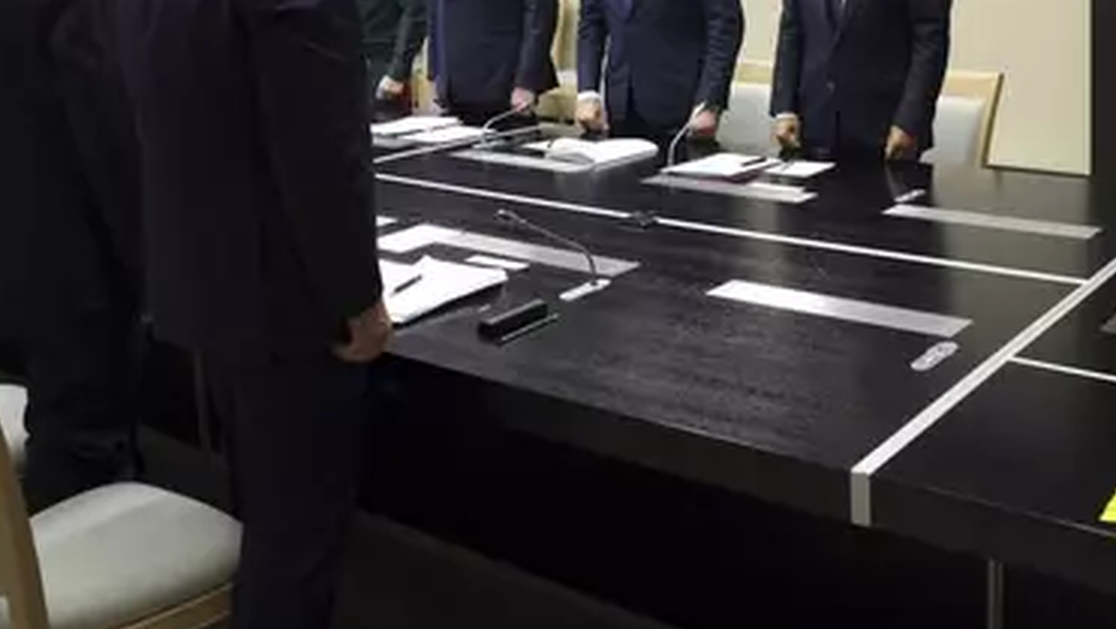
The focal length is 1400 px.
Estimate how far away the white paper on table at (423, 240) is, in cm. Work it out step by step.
Endpoints: (382, 251), (455, 229)
True span ≈ 14.9 cm
Apparent span = √((455 − 382)² + (251 − 229)²) = 76 px
Depth = focal length × true span ÷ apparent span = 1400 × 14.9 ÷ 76 = 274.5 cm
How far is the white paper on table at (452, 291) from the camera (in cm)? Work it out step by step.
Endpoints: (389, 316), (504, 270)
True span ≈ 20.5 cm
Apparent span = √((504 − 389)² + (316 − 270)²) = 124 px
Depth = focal length × true span ÷ apparent span = 1400 × 20.5 ÷ 124 = 231.5 cm
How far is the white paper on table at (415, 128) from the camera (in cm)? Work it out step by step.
Endpoints: (373, 136), (456, 118)
True span ≈ 25.0 cm
Apparent span = √((456 − 373)² + (136 − 118)²) = 85 px
Depth = focal length × true span ÷ apparent span = 1400 × 25.0 ÷ 85 = 411.8 cm
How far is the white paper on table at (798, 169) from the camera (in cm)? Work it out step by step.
Endpoints: (766, 166), (830, 171)
True span ≈ 15.1 cm
Apparent span = √((830 − 766)² + (171 − 166)²) = 64 px
Depth = focal length × true span ÷ apparent span = 1400 × 15.1 ÷ 64 = 330.3 cm
